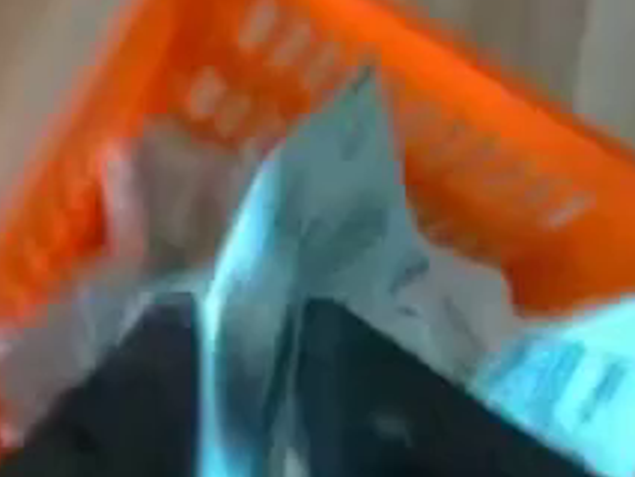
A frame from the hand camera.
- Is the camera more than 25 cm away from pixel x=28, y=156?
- No.
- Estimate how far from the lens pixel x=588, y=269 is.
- 20.5 cm.
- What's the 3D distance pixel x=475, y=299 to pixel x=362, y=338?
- 11.2 cm.
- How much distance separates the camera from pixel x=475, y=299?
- 20.5 cm.
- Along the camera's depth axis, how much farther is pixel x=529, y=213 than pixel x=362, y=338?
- 10.9 cm.
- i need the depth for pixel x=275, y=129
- 20.5 cm.
